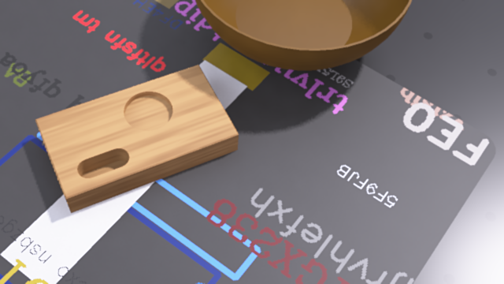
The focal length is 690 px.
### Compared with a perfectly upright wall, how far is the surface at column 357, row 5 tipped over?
52 degrees

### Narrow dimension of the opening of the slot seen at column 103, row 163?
1 cm

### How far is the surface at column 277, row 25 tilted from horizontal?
0 degrees

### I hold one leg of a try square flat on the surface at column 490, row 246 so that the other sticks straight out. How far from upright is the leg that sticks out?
0 degrees

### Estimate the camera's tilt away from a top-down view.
34 degrees

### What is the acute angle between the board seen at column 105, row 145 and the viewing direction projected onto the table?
59 degrees

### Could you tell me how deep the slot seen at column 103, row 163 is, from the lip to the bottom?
1 cm

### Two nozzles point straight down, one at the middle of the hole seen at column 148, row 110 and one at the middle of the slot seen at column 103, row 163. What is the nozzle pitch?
3 cm

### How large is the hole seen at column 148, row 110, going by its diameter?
2 cm

